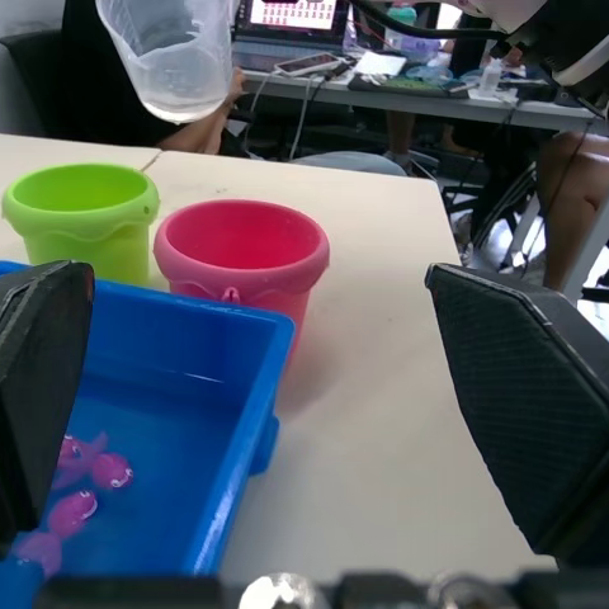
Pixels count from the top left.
[request] Who is nearer to the camera, the magenta toy fish at pixel <70, 514> or the cup at pixel <89, 215>?
[reply] the magenta toy fish
[request] Can you measure the cup at pixel <89, 215> to the magenta toy fish at pixel <70, 514>? (in mm)
[reply] approx. 187 mm
[request] How much jaw opening does the magenta toy fish at pixel <70, 514> require? (in mm)
[reply] approx. 16 mm
[request] Give the depth of the pink fish at pixel <41, 548> relative to the camera. (in mm)
[reply] approx. 212 mm
[request] how far apart the pink bucket at pixel <258, 254> and the pink fish at pixel <41, 548>
(in mm)
[reply] approx. 229 mm
